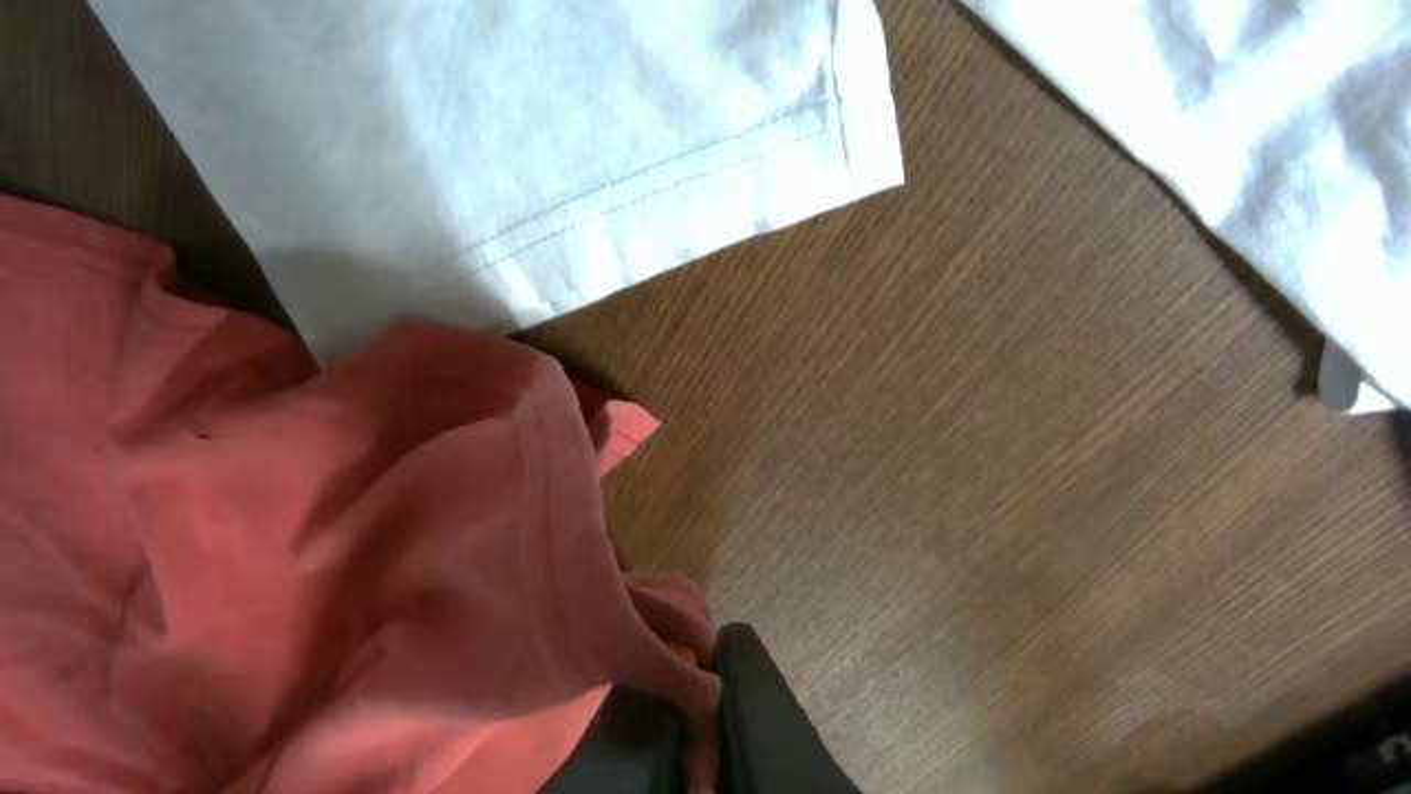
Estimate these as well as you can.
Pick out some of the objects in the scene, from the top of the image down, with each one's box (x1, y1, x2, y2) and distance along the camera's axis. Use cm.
white cloth: [90, 0, 902, 362]; 17.8 cm
white cloth: [963, 0, 1411, 406]; 14.0 cm

